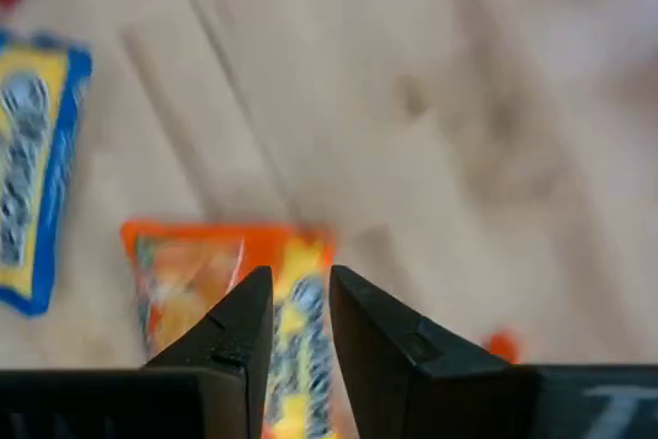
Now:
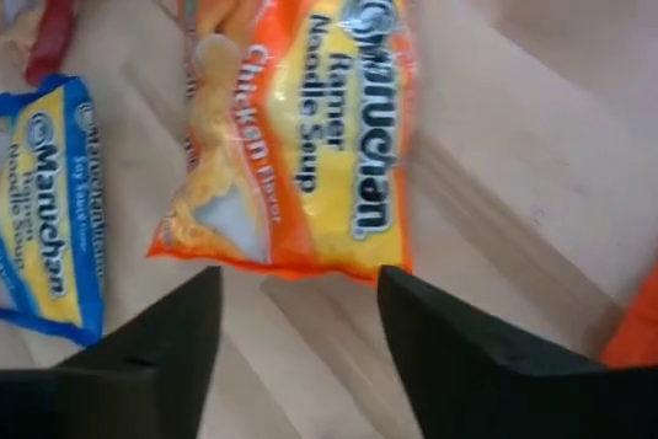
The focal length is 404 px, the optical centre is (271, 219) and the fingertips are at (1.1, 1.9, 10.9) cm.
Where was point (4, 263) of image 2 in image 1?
out of view
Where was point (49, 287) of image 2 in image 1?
out of view
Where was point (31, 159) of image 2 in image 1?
[6, 120]
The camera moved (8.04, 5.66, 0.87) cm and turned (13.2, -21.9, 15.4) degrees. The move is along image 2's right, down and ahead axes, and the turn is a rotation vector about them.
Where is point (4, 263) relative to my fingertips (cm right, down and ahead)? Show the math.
Match in image 1: out of view, so can't triangulate
Estimated depth: about 22.8 cm
Right of the camera: about -15.3 cm
Down from the camera: about 2.5 cm
From the fingertips = (right, down, depth) - fingertips = (-15.3, 2.5, 22.8) - (1.1, 1.9, 10.9) = (-16.4, 0.6, 11.9) cm
Would the fingertips close on that exact spot? no
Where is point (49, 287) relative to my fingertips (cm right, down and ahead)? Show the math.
Match in image 1: out of view, so can't triangulate
Estimated depth: about 21.6 cm
Right of the camera = (x - centre x) * depth / focal length = (49 - 271) * 21.6 / 404 = -11.9 cm
Down from the camera = (y - centre y) * depth / focal length = (287 - 219) * 21.6 / 404 = 3.6 cm
From the fingertips = (right, down, depth) - fingertips = (-11.9, 3.6, 21.6) - (1.1, 1.9, 10.9) = (-13.0, 1.7, 10.7) cm
Would the fingertips close on that exact spot? no
